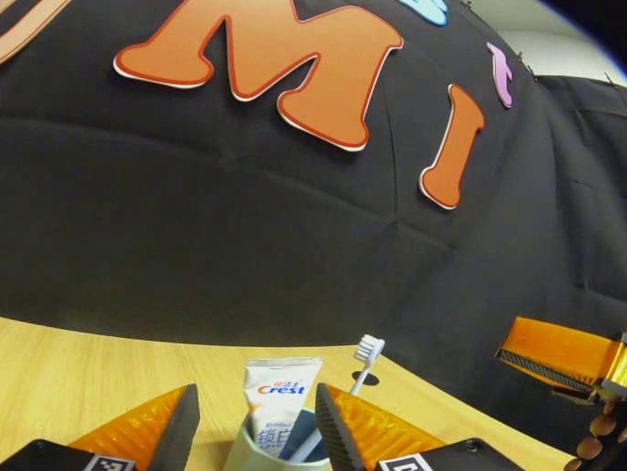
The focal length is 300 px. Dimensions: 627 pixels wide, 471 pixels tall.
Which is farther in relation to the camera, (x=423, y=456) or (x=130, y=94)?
(x=130, y=94)

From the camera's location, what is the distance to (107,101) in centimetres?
24.7

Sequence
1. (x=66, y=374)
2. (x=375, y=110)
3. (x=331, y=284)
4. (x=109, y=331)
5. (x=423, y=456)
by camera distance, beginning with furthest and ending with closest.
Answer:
(x=331, y=284), (x=375, y=110), (x=109, y=331), (x=66, y=374), (x=423, y=456)

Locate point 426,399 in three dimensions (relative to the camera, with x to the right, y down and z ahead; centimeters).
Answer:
(24.1, 34.5, 45.5)

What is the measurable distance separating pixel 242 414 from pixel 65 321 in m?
0.304

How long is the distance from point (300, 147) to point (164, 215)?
0.216 metres

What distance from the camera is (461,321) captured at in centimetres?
78.6

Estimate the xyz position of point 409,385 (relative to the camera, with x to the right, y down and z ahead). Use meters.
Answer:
(0.217, 0.338, 0.507)

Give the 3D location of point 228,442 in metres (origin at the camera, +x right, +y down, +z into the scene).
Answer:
(-0.078, 0.249, 0.227)

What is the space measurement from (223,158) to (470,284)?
775mm

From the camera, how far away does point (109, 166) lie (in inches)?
10.90

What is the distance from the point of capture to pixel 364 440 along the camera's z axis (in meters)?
0.084

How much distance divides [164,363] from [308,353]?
287mm

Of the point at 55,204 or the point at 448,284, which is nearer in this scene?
the point at 55,204

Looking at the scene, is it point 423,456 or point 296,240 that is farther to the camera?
point 296,240

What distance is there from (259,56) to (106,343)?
520 mm

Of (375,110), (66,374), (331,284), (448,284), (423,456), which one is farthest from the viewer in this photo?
(448,284)

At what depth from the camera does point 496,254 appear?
0.840 m

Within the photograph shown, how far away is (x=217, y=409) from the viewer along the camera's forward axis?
0.921 feet

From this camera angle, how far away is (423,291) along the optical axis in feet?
2.207

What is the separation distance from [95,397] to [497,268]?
1087 millimetres

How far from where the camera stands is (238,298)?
17.10 inches

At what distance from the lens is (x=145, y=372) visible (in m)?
0.305
